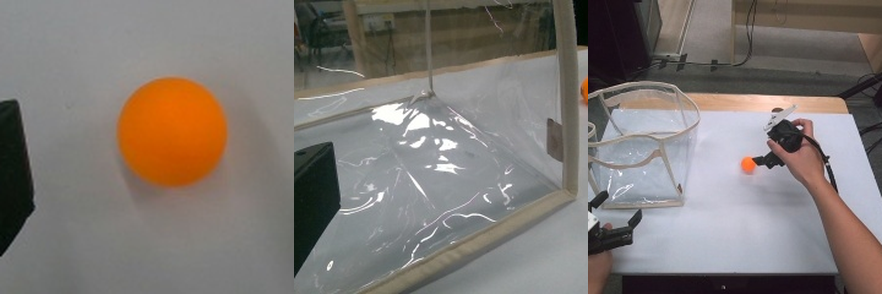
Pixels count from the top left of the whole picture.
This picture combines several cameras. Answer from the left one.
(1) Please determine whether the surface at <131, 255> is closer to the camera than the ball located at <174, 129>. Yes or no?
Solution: no
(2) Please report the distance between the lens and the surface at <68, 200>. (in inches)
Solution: 7.0 in
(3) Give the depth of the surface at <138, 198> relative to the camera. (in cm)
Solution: 17.4 cm
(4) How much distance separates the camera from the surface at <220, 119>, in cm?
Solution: 14.8 cm
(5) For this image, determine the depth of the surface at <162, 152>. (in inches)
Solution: 5.7 in
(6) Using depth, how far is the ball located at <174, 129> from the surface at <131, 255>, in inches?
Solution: 2.2 in
